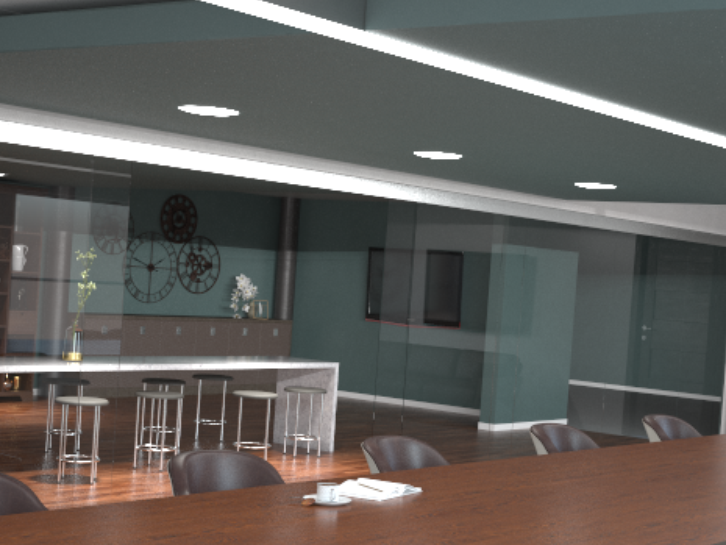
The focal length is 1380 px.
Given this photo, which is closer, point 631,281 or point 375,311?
point 631,281

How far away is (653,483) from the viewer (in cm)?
501

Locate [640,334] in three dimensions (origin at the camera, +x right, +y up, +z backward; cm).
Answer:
(225, -51, -1109)

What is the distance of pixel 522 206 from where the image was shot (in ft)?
31.6

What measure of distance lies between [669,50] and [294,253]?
12.7 metres

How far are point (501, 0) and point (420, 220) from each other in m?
5.41

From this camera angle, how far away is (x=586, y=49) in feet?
11.9

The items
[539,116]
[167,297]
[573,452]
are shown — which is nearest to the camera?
[539,116]

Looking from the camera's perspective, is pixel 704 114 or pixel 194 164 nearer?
pixel 704 114

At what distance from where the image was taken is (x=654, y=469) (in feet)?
17.8

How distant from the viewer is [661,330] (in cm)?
1136

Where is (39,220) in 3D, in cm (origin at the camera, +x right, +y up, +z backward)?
(-149, 23, -657)

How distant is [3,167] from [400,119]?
1.94m

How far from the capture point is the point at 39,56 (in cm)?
466

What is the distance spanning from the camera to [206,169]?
7.33 meters

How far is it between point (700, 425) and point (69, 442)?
22.6 ft

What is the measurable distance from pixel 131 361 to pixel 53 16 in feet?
17.4

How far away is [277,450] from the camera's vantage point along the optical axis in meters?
10.7

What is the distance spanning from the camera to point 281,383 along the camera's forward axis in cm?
1116

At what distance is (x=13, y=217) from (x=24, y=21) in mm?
2035

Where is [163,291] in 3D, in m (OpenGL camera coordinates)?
(-2.12, -0.21, -14.97)

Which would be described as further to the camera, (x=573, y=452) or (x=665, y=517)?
(x=573, y=452)

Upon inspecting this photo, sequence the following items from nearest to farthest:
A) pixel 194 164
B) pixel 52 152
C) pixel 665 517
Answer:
pixel 665 517 < pixel 52 152 < pixel 194 164
